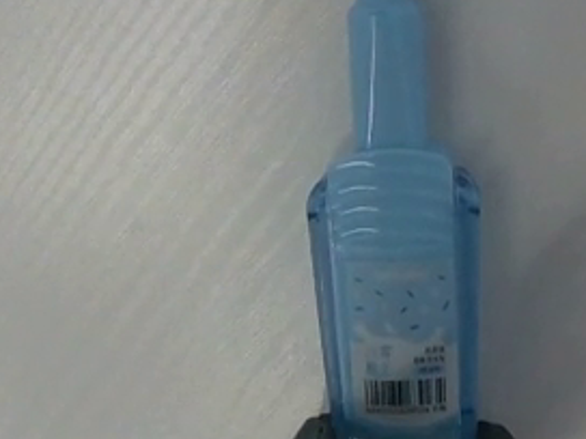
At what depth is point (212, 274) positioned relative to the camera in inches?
5.80

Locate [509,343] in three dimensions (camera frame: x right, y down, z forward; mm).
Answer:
(36, 21, 138)

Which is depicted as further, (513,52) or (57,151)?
(57,151)

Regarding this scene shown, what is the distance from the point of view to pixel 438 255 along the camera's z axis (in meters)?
0.122

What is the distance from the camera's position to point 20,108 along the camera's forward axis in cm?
14.8

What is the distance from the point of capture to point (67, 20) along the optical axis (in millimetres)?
142

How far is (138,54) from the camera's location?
0.141 m

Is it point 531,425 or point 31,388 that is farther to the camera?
point 31,388

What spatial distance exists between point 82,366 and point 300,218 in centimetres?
5.1

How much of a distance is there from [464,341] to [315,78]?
1.84 inches

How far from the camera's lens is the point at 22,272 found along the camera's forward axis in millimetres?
156

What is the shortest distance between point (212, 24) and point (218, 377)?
60 millimetres

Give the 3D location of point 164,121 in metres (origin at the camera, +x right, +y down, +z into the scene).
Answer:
(-0.020, -0.015, 0.143)

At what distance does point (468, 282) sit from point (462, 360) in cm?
1.2

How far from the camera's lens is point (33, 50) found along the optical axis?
14.5 cm

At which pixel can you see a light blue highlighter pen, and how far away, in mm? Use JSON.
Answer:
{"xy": [393, 261], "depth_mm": 123}

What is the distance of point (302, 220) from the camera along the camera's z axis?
5.55 inches
